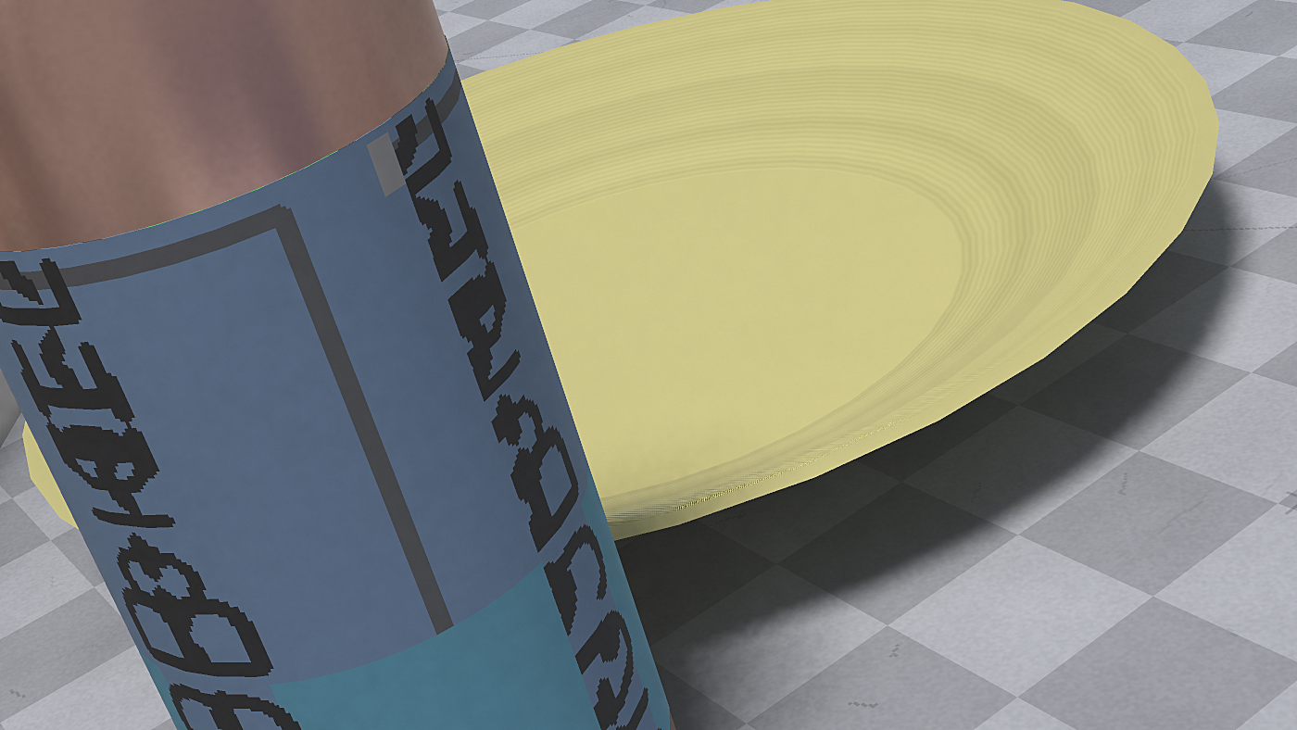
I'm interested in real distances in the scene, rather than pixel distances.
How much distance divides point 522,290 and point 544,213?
0.20 m

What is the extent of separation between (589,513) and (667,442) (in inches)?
3.69

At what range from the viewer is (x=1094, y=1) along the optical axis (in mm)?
409

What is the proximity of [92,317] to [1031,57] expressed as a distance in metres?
0.22

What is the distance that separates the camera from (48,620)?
29.5cm

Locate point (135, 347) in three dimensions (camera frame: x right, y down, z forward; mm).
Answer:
(-43, -1, 158)

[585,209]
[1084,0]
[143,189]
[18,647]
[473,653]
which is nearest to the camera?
[143,189]

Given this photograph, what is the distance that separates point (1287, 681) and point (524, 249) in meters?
0.19

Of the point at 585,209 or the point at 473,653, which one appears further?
the point at 585,209

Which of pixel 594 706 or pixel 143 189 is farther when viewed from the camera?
pixel 594 706

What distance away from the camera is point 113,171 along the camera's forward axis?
0.495ft

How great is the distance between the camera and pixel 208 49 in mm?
149

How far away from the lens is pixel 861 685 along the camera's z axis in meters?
0.23

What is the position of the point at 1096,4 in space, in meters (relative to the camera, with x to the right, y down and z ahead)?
(0.097, -0.078, 0.407)

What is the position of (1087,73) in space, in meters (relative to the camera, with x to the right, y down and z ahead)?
(0.076, -0.050, 0.326)

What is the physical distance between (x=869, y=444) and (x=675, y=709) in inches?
1.60

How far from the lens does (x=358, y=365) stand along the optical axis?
0.535 ft

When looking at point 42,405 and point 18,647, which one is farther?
point 18,647

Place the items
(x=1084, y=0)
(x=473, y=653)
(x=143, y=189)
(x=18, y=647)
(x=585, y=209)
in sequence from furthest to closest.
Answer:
(x=1084, y=0) > (x=585, y=209) > (x=18, y=647) > (x=473, y=653) > (x=143, y=189)

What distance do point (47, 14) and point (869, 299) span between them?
182mm

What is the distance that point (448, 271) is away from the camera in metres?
0.17

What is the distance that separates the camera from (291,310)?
0.16 meters

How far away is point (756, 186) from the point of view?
360mm
